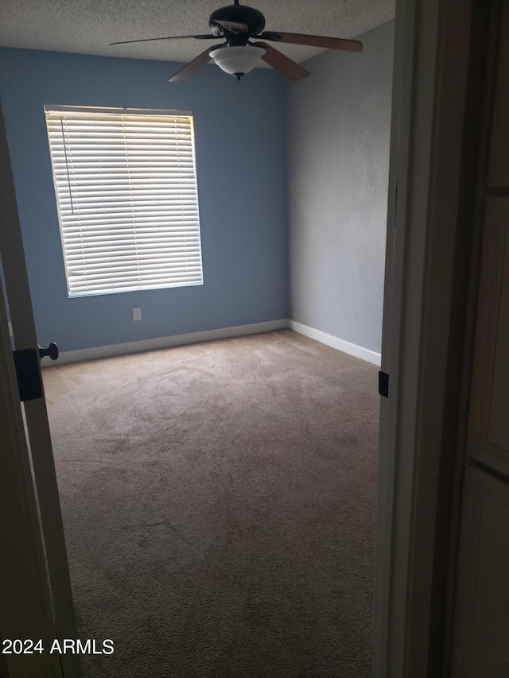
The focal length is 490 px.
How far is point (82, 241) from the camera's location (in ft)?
14.4

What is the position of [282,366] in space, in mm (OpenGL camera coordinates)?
(244, -234, -4238)

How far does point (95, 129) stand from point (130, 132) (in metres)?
0.30

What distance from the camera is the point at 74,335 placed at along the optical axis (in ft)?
14.8

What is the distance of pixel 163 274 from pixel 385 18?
2.80 meters

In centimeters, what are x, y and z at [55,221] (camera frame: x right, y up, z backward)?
(-172, 102, -423)

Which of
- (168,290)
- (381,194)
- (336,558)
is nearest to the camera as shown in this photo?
(336,558)

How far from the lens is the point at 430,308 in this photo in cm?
99

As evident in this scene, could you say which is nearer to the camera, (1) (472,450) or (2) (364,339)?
(1) (472,450)

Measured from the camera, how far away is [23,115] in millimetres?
3971

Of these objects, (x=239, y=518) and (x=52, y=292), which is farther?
(x=52, y=292)

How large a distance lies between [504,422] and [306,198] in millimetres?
4180

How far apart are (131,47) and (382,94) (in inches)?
79.3

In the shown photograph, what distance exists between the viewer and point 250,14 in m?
2.32

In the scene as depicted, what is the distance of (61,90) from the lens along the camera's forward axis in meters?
4.04

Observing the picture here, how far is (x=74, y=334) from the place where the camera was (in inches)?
178

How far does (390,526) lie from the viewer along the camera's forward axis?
1.17 m

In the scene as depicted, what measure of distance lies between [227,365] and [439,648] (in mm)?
3222

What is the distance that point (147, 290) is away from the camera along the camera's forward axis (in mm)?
4734

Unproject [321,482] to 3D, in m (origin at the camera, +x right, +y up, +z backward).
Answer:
(0.34, -0.72, -2.46)

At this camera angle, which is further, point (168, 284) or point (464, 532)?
point (168, 284)

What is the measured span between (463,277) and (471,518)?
54 centimetres

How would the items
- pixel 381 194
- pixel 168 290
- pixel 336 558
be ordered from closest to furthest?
pixel 336 558 < pixel 381 194 < pixel 168 290
